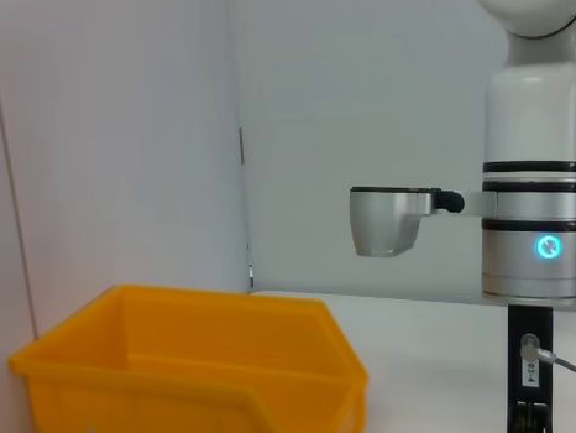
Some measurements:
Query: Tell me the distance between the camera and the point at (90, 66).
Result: The camera is 589 mm from the point at (90, 66).
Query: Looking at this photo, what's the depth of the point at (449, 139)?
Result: That's 823 mm.
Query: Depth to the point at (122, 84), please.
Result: Its depth is about 637 mm.
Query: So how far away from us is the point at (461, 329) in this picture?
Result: Estimated at 791 mm.
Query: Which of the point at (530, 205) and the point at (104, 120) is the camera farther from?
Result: The point at (104, 120).
